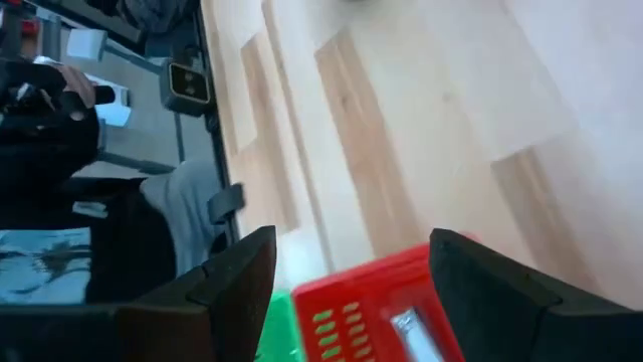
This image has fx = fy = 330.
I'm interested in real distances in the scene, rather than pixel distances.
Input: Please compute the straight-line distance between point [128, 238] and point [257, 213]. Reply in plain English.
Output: roughly 57.6 centimetres
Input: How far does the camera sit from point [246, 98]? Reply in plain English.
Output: The camera is 33.8 centimetres from point [246, 98].
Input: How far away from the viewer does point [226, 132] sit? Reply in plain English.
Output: Looks like 35.6 centimetres.
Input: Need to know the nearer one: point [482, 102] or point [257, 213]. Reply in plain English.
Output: point [482, 102]
